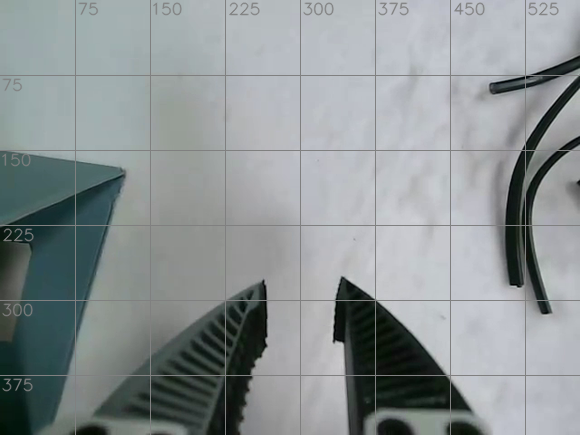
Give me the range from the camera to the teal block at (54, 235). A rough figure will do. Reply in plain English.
From the look of it, the teal block at (54, 235) is 22 cm from the camera.
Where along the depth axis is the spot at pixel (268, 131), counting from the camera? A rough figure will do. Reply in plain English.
Seen from the camera, the spot at pixel (268, 131) lies at a depth of 20 cm.
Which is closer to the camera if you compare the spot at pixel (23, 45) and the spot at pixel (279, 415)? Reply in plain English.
Weighing the spot at pixel (23, 45) against the spot at pixel (279, 415) for camera distance, the nearer is the spot at pixel (279, 415).
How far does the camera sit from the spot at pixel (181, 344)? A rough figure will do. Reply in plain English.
The distance from the camera to the spot at pixel (181, 344) comes out to 10 cm.
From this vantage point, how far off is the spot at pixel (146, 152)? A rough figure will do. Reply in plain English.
The camera sees the spot at pixel (146, 152) at a depth of 22 cm.
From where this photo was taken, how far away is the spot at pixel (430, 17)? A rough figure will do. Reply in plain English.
The depth of the spot at pixel (430, 17) is 20 cm.
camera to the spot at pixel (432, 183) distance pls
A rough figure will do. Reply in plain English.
Seen from the camera, the spot at pixel (432, 183) lies at a depth of 18 cm.
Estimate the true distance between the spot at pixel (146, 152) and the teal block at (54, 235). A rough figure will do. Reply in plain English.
From the spot at pixel (146, 152) to the teal block at (54, 235) it is 7 cm.
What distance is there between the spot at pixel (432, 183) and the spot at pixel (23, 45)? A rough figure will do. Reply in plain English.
A string stretched from the spot at pixel (432, 183) to the spot at pixel (23, 45) would measure 25 cm.
